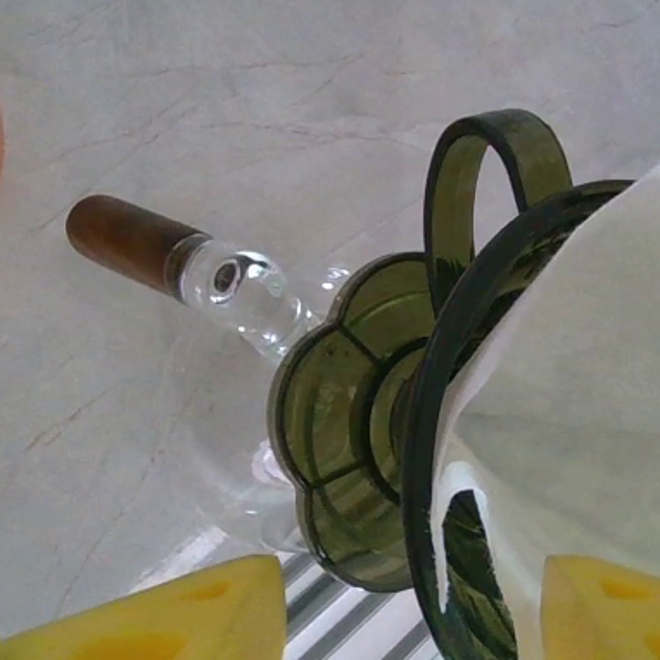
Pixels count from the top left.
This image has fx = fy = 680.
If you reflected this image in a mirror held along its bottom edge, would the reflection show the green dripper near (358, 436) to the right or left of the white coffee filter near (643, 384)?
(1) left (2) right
(1) left

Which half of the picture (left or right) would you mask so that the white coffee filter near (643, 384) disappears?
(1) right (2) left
(1) right

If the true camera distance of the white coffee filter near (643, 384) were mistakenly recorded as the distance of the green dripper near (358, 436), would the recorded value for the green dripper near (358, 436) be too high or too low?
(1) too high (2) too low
(2) too low

